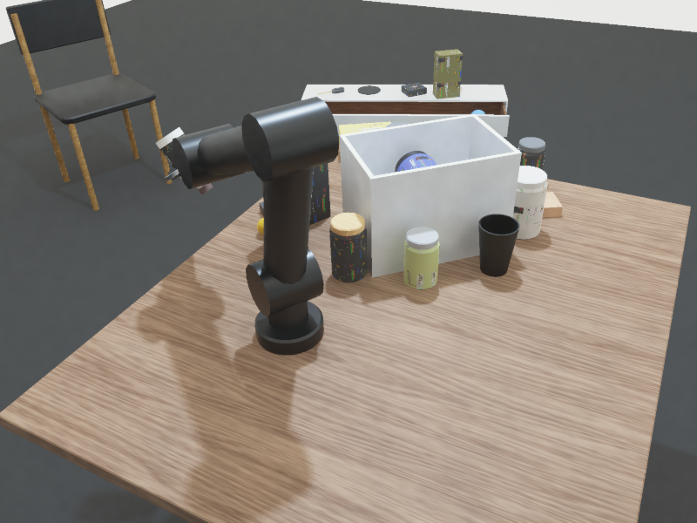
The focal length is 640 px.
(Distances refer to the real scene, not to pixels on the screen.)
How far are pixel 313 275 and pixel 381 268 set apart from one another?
0.814 ft

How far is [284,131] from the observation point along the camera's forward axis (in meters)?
0.817

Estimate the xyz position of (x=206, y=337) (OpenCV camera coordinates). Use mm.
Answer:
(-252, 136, 1147)

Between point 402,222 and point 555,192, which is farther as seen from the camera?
point 555,192

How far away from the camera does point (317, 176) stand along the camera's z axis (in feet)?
4.564

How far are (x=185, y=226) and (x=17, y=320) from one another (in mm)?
798

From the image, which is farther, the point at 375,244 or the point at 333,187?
the point at 333,187

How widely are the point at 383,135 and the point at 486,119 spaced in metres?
1.355

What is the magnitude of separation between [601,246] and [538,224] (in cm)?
13.6

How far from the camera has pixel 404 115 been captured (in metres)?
2.579

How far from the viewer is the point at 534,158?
149.9cm

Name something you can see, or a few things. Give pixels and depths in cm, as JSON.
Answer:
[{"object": "cup", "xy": [497, 244], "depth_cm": 121.2}, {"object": "jar", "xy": [421, 258], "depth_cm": 119.0}]

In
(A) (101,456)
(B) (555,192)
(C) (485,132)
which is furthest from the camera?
(B) (555,192)

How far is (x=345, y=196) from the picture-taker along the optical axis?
136.1cm

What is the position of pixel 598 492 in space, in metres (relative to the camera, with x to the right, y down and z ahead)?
(0.337, 0.312, 0.868)

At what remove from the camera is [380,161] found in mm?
1359

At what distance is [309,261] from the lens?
3.474ft

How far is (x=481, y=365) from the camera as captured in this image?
107.0cm
